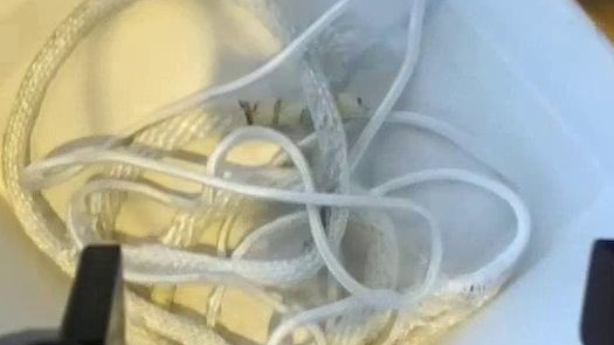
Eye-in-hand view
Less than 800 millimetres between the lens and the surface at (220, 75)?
Yes

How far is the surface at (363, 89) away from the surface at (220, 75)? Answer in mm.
80

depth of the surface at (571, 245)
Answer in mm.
469

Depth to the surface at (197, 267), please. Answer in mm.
496

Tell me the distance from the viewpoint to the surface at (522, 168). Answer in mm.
483

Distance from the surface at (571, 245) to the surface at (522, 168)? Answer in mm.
47

